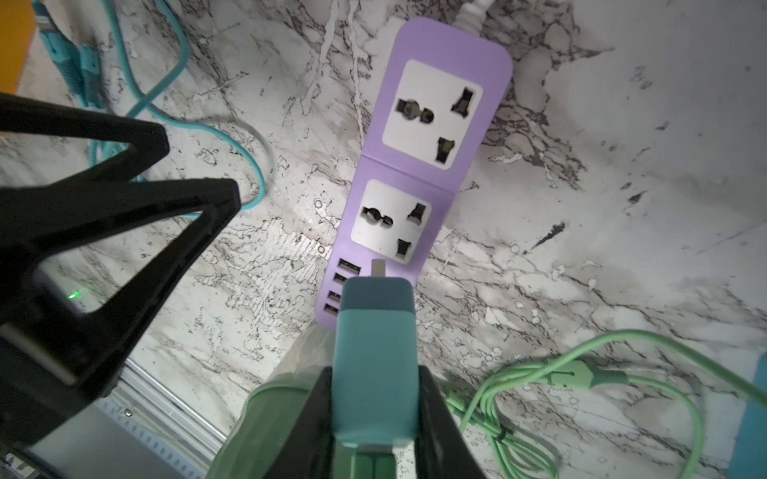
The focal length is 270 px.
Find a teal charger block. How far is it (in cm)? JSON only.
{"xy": [374, 388], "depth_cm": 7.7}
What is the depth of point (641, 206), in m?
0.135
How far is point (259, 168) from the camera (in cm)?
17.9
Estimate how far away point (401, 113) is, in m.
0.111
